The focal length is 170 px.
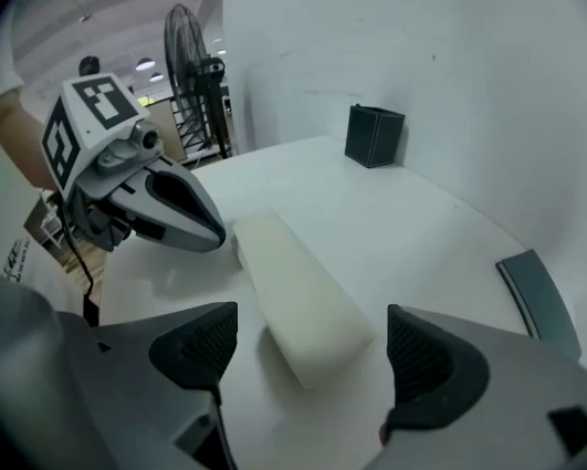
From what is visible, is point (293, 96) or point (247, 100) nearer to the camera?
point (293, 96)

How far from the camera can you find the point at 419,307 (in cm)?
14.3

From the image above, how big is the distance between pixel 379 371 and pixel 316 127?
0.670 m

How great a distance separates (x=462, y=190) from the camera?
0.243 metres

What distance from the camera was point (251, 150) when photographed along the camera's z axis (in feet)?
4.179

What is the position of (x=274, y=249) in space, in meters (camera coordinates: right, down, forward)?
(-0.019, 0.015, 0.171)

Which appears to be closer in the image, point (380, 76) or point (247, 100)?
point (380, 76)

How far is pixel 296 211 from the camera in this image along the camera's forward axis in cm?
25.0

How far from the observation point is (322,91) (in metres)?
0.434

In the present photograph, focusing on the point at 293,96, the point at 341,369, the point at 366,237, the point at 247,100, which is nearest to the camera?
the point at 341,369

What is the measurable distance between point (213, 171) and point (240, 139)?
134.8 centimetres

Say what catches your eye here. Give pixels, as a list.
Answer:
- white glasses case (297, 293)

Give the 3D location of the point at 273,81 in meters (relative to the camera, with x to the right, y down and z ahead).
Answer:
(-0.112, -0.729, 0.616)

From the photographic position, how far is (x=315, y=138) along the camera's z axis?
0.480 m

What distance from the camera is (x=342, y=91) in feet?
1.238

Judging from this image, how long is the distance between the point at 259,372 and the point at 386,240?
205mm

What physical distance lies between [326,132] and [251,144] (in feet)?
2.998

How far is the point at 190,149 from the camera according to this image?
233.1cm
